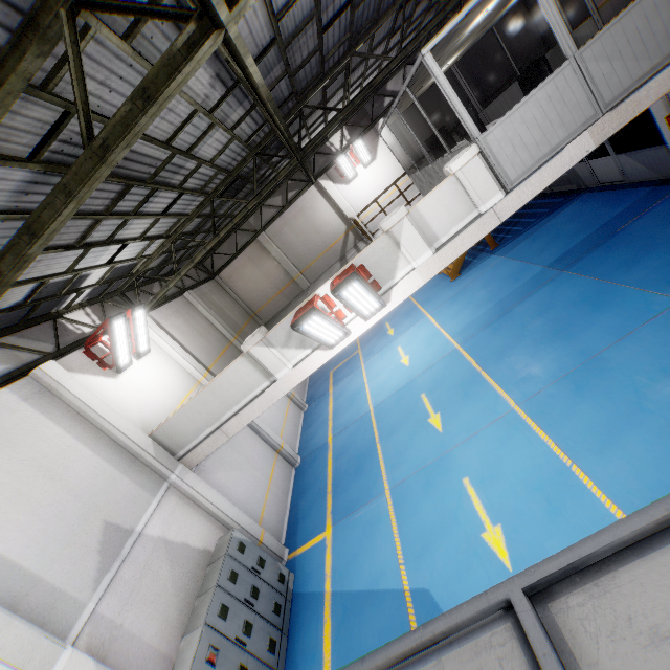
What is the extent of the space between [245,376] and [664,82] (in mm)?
10049

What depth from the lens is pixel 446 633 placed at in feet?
4.78

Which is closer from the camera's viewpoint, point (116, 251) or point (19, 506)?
point (19, 506)

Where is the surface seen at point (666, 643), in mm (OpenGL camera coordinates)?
(1041, -969, -1053)

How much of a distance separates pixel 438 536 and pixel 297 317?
5.34m

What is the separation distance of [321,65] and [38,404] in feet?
34.3

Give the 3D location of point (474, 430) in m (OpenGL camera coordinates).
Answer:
(3.49, -2.39, -8.38)

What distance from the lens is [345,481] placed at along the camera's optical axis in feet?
34.2

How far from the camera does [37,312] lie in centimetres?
823

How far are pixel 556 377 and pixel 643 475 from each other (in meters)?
2.89

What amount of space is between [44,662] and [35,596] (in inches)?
37.5

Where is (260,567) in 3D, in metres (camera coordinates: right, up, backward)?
(-1.82, -5.68, -8.16)

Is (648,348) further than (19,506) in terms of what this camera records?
Yes

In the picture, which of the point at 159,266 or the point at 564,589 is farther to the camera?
the point at 159,266

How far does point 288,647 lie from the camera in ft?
24.2

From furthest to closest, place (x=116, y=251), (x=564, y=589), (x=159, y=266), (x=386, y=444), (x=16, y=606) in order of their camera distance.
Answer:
1. (x=159, y=266)
2. (x=386, y=444)
3. (x=116, y=251)
4. (x=16, y=606)
5. (x=564, y=589)

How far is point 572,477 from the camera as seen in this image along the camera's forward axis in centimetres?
600

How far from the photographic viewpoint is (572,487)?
5.89 metres

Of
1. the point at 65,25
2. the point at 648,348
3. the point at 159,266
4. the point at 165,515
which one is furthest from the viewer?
the point at 159,266

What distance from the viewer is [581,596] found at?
1.27m

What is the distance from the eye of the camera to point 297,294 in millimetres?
19359

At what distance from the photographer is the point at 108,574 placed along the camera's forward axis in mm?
6211

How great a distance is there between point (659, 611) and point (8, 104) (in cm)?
579
